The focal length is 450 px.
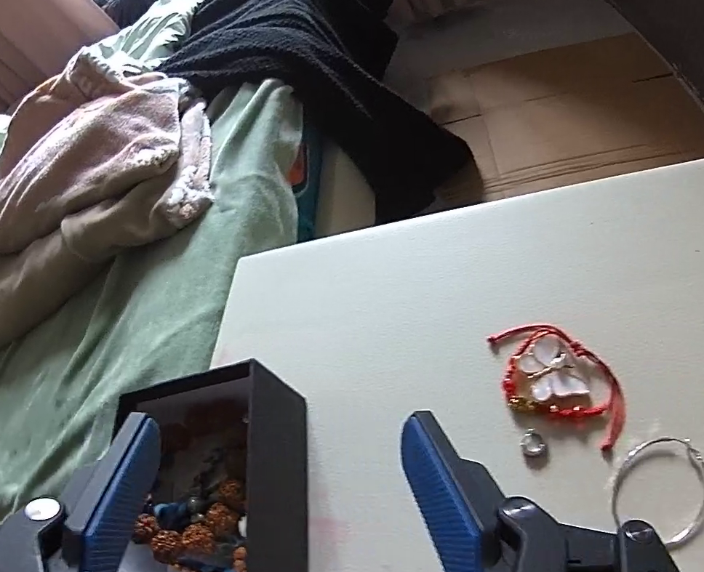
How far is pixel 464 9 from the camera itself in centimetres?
133.2

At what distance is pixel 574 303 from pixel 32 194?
1.918 feet

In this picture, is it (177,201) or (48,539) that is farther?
(177,201)

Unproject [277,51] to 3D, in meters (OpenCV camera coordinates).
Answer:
(-0.098, -0.349, 0.594)

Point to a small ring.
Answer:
(532, 444)

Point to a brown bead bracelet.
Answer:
(190, 532)

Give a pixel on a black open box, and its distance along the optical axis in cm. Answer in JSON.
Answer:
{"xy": [278, 459], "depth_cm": 21.1}

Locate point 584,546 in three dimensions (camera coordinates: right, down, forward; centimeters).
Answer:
(4.9, 5.0, 7.0)

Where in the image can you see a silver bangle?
[660, 488]

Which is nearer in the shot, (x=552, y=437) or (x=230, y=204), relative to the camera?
(x=552, y=437)

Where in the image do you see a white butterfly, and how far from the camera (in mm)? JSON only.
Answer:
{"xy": [554, 376], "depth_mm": 207}

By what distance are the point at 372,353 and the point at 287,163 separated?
34.5cm

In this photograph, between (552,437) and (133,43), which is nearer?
(552,437)

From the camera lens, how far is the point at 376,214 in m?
0.886

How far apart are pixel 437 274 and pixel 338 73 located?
532 mm

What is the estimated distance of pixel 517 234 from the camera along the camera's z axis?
0.267m

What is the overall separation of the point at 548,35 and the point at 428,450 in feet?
4.525

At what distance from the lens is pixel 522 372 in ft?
0.710

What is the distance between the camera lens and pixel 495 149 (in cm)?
94.0

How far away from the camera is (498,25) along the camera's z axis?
1.208 meters

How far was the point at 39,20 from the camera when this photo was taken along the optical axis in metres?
1.261

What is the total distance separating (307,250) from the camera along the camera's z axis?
338mm
